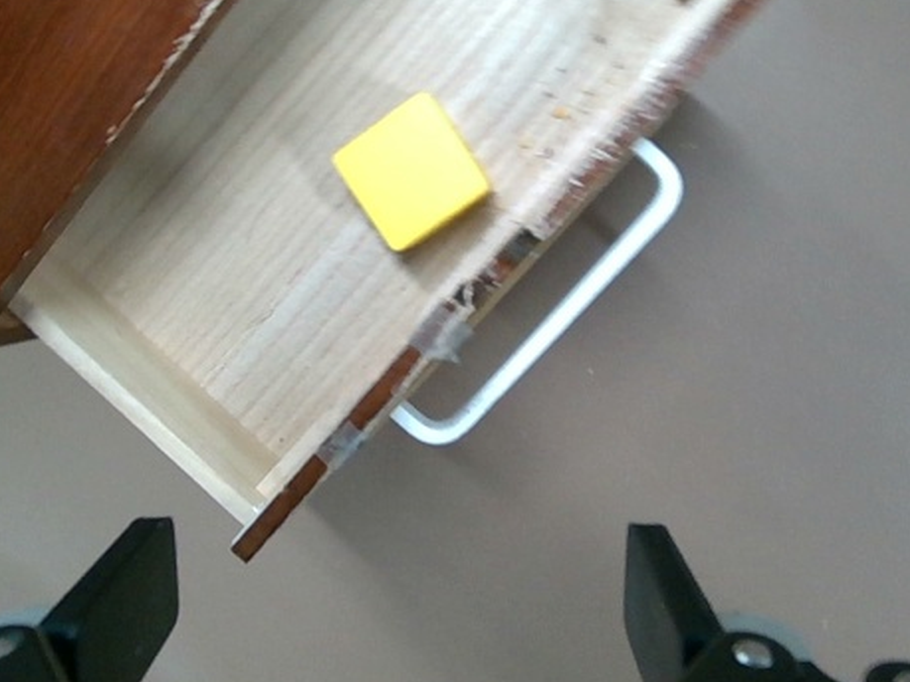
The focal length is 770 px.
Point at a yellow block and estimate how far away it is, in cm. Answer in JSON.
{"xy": [411, 171], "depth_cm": 31.8}
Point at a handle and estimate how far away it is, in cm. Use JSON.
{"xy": [429, 429], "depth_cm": 34.4}
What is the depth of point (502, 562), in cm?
49.5
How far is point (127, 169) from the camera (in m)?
0.382
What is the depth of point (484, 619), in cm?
49.8
